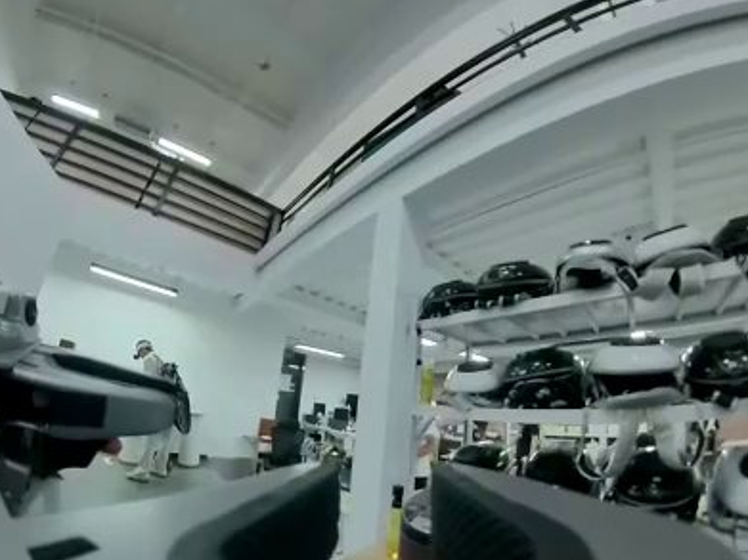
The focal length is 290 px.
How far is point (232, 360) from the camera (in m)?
4.187
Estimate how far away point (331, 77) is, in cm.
342.2
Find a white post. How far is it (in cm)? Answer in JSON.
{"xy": [383, 459], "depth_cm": 125.9}
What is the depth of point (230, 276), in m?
3.439
